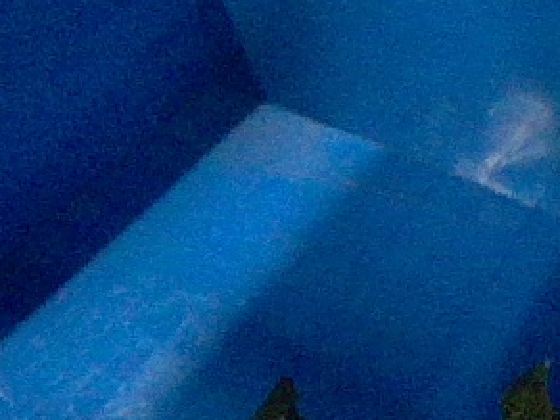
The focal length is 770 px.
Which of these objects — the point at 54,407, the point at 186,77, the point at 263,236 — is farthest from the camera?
the point at 186,77

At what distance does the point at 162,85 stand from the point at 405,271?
8.10 inches

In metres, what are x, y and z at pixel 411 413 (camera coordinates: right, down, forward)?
(0.061, 0.095, 0.353)

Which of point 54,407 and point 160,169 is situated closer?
point 54,407

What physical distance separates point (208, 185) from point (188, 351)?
12.0cm

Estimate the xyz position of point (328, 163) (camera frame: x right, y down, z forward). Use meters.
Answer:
(0.031, -0.029, 0.475)

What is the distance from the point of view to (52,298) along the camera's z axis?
0.429m

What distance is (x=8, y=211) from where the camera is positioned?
0.445 m

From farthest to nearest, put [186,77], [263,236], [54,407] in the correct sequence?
[186,77], [263,236], [54,407]

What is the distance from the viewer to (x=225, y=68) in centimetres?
52.5

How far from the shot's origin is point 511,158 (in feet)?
1.381

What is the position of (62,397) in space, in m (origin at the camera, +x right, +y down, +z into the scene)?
(-0.107, 0.093, 0.384)

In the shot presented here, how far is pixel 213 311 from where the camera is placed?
410 mm

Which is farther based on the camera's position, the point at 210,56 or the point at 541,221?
the point at 210,56

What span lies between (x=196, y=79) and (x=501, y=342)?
0.899ft

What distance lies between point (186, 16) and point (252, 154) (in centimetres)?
9.8

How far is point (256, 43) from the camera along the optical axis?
1.618 feet

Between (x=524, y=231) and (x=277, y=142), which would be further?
(x=277, y=142)

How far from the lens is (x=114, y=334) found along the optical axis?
0.407 meters

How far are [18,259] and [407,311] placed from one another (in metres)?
0.224

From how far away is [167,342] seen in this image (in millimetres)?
400

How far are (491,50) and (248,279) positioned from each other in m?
0.176

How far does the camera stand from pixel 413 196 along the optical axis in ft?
1.470
